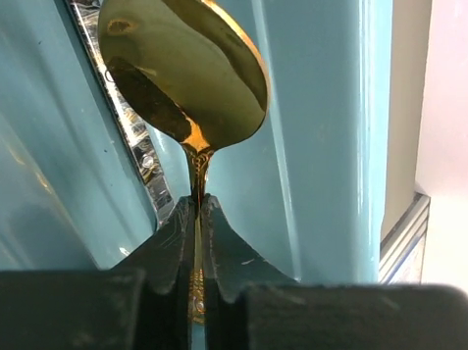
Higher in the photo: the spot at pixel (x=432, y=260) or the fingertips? the fingertips
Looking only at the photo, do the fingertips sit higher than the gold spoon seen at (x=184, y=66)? no
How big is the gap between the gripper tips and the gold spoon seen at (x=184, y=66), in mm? approx 58 millimeters
